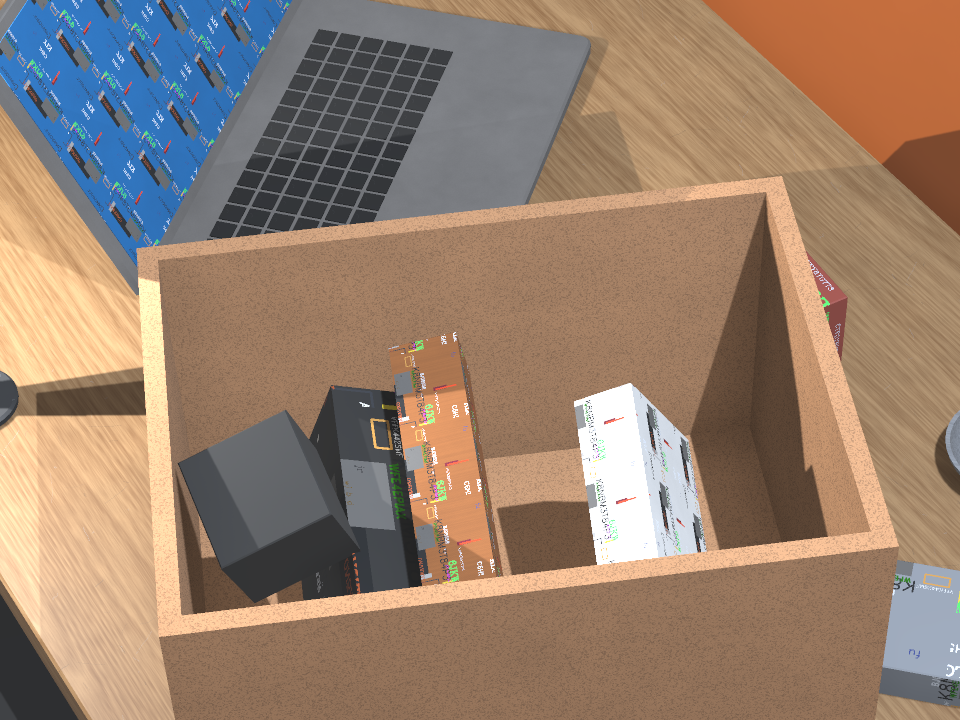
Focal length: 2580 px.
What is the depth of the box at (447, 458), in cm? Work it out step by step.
True size: about 4.6 cm
Opposite edges: (405, 466), (482, 453)
Apparent size = sqrt((482 - 405)^2 + (466 - 453)^2) = 78 px
Depth = focal length * true size / apparent size = 2580 * 4.6 / 78 = 152.2 cm
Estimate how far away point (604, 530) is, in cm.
150.2
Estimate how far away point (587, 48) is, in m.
2.02
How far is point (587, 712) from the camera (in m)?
1.47
